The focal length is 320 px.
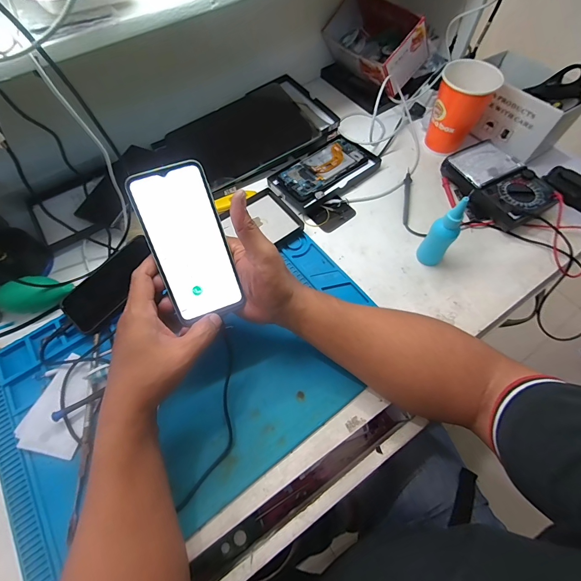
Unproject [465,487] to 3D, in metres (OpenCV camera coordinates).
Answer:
(0.250, 0.281, 0.483)

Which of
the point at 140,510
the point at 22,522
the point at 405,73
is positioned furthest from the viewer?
the point at 405,73

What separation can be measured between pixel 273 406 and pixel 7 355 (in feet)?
1.17

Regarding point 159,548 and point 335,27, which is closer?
point 159,548

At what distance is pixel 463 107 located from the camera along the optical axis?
1.601ft

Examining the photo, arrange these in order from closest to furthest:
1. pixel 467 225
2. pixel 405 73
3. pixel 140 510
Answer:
pixel 140 510, pixel 467 225, pixel 405 73

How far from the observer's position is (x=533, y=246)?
1.602 feet

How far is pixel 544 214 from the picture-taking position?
48.7 centimetres

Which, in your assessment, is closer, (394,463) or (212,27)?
(394,463)

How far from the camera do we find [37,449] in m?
0.37

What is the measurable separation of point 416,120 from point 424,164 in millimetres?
120

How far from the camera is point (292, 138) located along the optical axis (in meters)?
0.61

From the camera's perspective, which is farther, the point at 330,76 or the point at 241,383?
the point at 330,76

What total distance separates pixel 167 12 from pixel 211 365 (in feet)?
1.27

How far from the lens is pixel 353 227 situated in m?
0.51

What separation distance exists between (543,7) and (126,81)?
4.152 ft

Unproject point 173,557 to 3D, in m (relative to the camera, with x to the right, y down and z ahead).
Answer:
(-0.108, 0.244, 0.302)

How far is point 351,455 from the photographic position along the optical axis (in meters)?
0.46

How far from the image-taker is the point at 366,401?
39.7 cm

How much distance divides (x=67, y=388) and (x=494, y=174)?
676mm

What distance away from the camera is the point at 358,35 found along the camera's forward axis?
0.62 metres

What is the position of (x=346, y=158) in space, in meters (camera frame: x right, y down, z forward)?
(0.097, -0.234, 0.555)

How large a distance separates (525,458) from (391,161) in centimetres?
47.7
